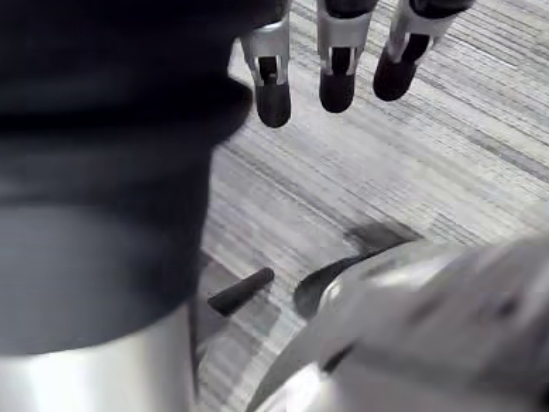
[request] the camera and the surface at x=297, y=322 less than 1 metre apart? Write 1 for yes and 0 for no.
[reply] 1
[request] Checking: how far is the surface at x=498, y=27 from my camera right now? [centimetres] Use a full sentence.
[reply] The camera sees the surface at x=498, y=27 at a depth of 54.9 centimetres.
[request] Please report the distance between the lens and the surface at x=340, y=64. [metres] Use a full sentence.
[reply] The surface at x=340, y=64 is at a depth of 0.159 metres.
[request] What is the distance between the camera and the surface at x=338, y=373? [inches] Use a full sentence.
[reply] In camera coordinates, the surface at x=338, y=373 has a depth of 5.3 inches.
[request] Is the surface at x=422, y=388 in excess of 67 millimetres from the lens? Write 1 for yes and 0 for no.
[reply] 1
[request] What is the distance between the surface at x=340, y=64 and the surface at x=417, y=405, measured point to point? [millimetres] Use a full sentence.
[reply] In the real scene, the surface at x=340, y=64 and the surface at x=417, y=405 are separated by 116 millimetres, point to point.
